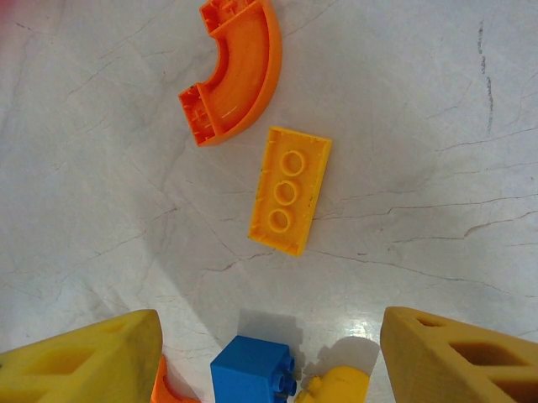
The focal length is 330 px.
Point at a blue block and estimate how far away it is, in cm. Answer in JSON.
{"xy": [252, 369], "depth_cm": 18.6}
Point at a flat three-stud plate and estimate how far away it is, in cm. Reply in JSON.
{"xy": [288, 189], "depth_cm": 17.6}
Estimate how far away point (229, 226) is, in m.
0.208
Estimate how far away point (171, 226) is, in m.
0.230
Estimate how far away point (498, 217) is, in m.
0.144
